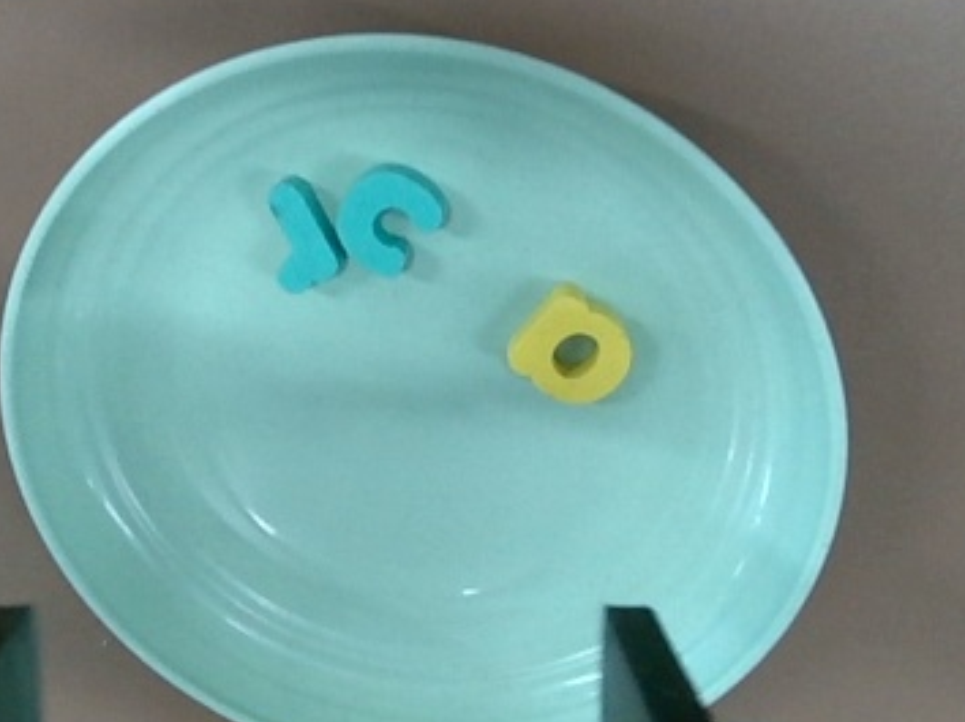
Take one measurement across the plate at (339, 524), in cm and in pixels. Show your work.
Real size ≈ 19.4 cm
Opposite edges: (4, 405), (843, 405)
Apparent size = 843 - 4 = 839 px
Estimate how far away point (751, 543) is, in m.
0.251
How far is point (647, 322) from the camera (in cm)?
24.6
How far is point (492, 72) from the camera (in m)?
0.215
